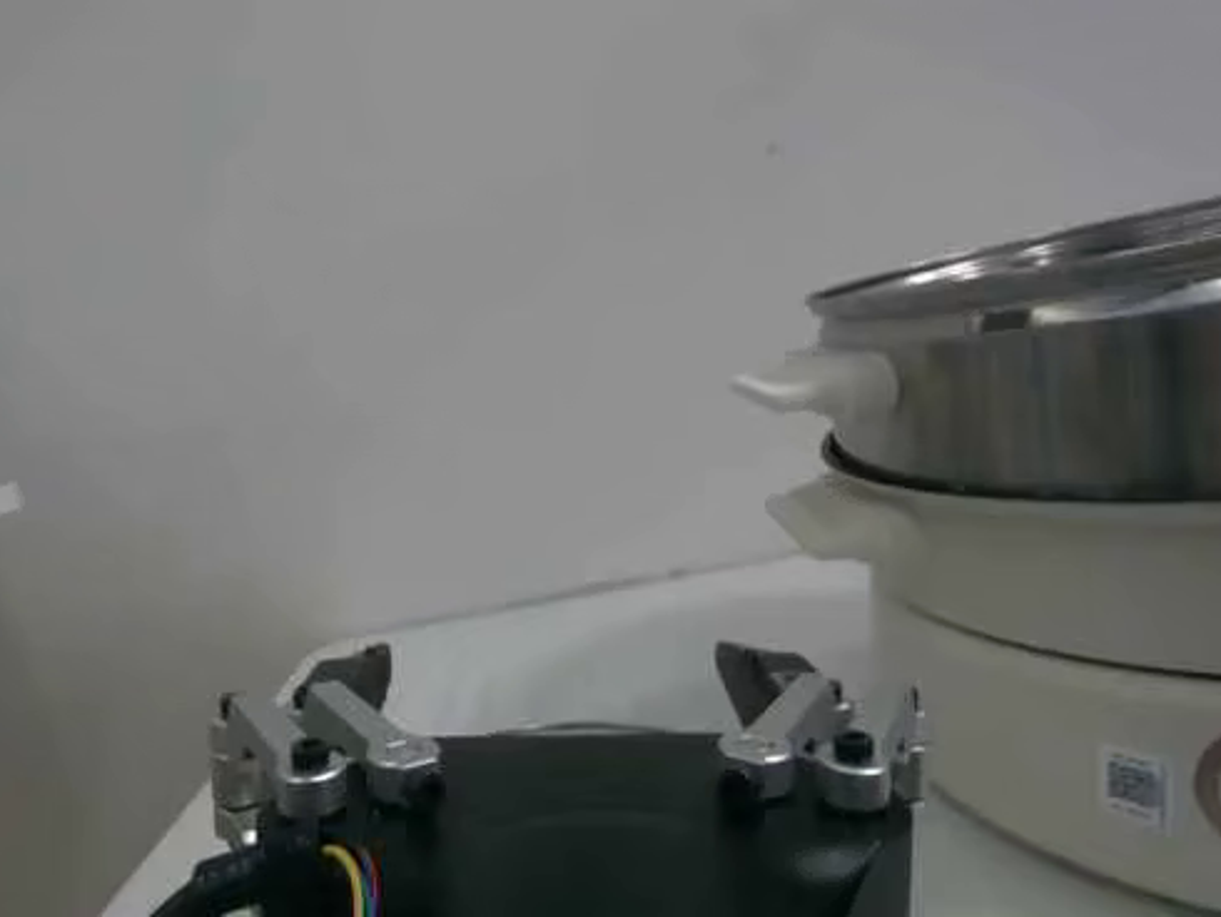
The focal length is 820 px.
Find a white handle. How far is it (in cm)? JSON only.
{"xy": [836, 382], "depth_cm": 31.0}
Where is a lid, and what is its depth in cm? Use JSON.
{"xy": [1217, 237], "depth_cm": 21.4}
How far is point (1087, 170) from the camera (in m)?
0.613
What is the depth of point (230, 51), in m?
0.645
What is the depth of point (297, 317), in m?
0.687
